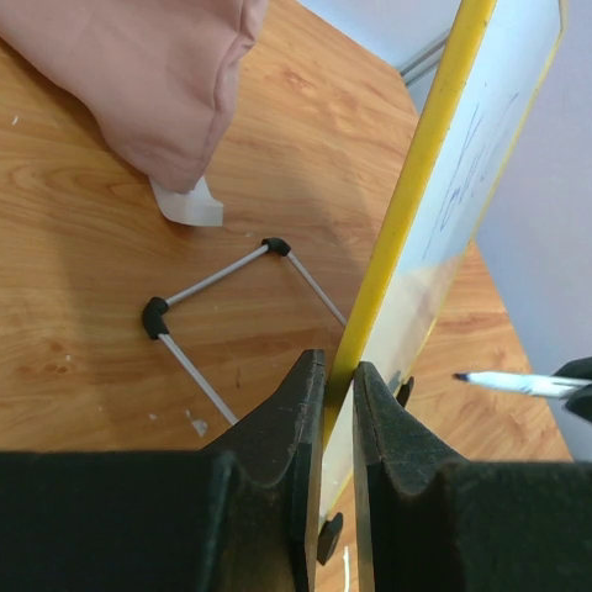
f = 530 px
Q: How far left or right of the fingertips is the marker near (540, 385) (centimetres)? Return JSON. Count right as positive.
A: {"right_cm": 9.0}
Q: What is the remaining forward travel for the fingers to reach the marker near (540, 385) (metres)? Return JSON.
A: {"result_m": 0.045}
